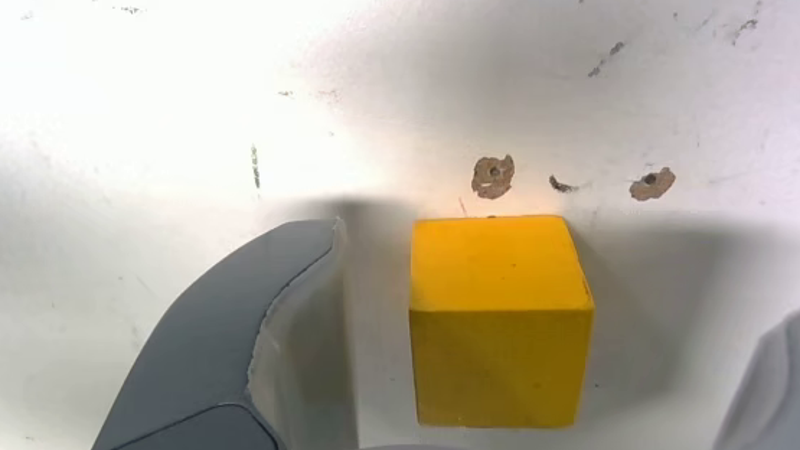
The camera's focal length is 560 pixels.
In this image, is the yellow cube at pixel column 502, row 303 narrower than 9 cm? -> yes
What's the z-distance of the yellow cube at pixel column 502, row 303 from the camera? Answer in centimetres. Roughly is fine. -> around 12 cm
